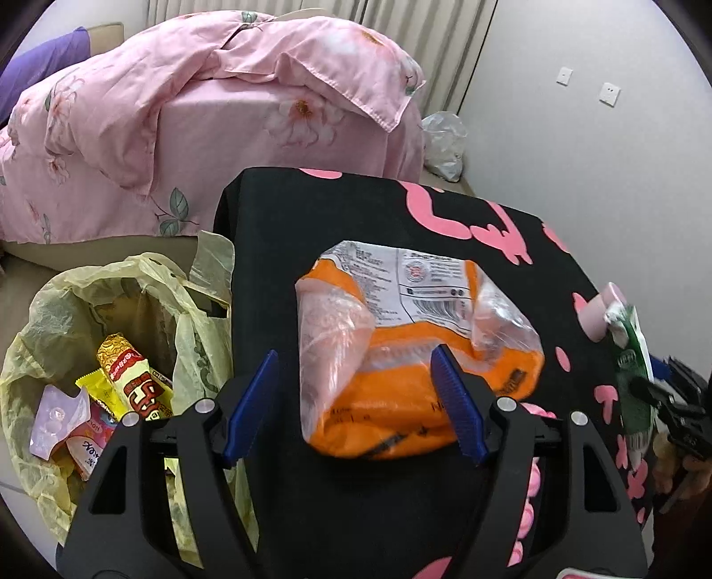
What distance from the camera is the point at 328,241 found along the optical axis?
0.216 meters

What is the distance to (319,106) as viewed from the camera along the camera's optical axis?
0.300 metres

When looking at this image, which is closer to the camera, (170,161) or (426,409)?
(426,409)

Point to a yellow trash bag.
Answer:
(54, 312)

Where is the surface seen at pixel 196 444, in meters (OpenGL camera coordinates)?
(-0.041, -0.042, -0.054)

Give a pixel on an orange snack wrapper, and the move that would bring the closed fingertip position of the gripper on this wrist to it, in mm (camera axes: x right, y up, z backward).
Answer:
(414, 352), offset (30, 2, 5)

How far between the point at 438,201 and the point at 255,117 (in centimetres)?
27.1

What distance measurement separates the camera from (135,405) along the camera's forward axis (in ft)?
0.412

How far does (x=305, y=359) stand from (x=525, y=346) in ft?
0.397

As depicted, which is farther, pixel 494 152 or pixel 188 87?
pixel 494 152

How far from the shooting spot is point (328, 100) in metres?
0.298

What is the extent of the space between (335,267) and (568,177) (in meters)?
1.105

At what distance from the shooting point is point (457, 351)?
14.7cm

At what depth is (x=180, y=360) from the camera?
143 millimetres

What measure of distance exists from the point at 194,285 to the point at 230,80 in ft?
1.092

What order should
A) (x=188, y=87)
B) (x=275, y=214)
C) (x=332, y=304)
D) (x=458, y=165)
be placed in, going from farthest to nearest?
(x=458, y=165) → (x=188, y=87) → (x=275, y=214) → (x=332, y=304)

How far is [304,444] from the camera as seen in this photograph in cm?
11.7

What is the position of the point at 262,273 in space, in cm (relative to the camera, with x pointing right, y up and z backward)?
(-6.1, 0.7, -17.9)

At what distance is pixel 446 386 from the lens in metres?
0.093
